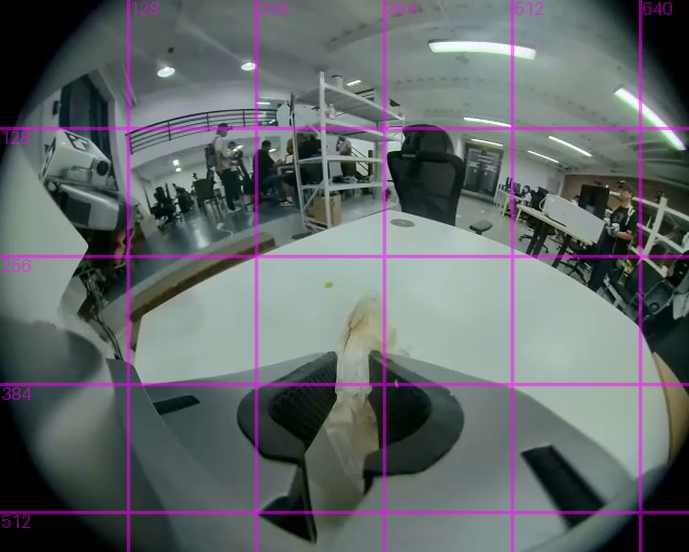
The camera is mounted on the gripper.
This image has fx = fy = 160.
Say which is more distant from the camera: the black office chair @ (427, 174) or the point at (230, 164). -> The point at (230, 164) is deeper.
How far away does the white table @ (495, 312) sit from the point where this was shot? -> It's about 146 mm away.
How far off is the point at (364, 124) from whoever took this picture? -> About 2518 mm from the camera.
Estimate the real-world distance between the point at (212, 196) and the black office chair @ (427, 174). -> Roughly 3656 mm in a straight line.
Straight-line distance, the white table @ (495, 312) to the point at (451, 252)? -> roughly 135 mm
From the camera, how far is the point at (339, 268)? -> Maybe 217 mm.
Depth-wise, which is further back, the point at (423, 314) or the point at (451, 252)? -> The point at (451, 252) is more distant.
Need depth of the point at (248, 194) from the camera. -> 2639 mm, roughly.
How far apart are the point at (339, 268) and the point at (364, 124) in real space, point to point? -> I get 3724 mm.
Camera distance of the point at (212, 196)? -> Depth: 2400 mm.
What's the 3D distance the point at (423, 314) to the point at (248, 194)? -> It comes to 3592 mm.
